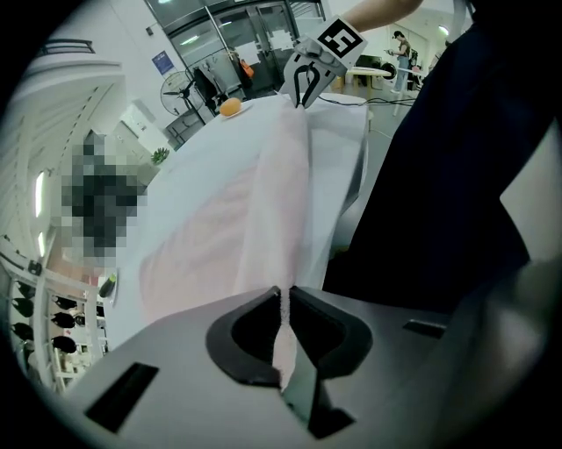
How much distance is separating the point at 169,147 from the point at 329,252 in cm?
330.2

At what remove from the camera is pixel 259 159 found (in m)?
0.23

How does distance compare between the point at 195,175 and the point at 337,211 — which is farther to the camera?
the point at 195,175

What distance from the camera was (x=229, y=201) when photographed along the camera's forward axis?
0.20 m

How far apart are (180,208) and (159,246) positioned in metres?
0.09

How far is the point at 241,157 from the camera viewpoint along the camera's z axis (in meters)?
0.25

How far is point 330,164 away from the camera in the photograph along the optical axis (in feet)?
0.60

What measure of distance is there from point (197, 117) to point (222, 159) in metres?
3.07

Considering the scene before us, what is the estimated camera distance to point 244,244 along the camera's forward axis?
16.1 centimetres

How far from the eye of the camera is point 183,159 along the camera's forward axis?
372mm

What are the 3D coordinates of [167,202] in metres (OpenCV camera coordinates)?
(-0.293, -0.055, 0.275)

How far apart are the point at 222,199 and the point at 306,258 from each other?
0.17 metres

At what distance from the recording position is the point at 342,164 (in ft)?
0.58

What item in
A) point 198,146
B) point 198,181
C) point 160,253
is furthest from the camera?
point 198,146

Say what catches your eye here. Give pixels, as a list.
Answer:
- cloth (274, 203)

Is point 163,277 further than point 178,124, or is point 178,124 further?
point 178,124

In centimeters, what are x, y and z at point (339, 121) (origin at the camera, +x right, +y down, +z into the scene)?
(12.5, -22.1, 23.1)

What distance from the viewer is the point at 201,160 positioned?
1.018 ft
